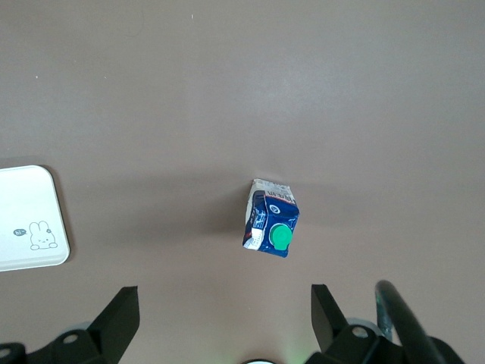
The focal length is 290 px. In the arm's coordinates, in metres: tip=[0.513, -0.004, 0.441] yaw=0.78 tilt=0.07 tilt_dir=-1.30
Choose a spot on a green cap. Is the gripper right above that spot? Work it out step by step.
Green cap: pixel (280, 233)
Going straight down, the gripper lands at: (244, 173)
Gap right in the image ≈ 0.055 m
Gap up in the image ≈ -0.056 m
Image right, in the arm's axes = (cos(yaw), sin(yaw)) = (cos(0.78), sin(0.78)) = (0.711, 0.703)
Image up, in the arm's axes = (-sin(yaw), cos(yaw)) = (-0.703, 0.711)
Move = gap right · image right + gap up · image up = 0.055 · (0.711, 0.703) + (-0.056) · (-0.703, 0.711) = (0.078, -0.001) m
Goal = tip + move = (0.513, -0.004) + (0.078, -0.001) = (0.591, -0.005) m
Distance to move = √(0.078² + (-0.001)²) = 0.078 m
Lined up (within 0.02 m)? 0.078 ≥ 0.02, so no
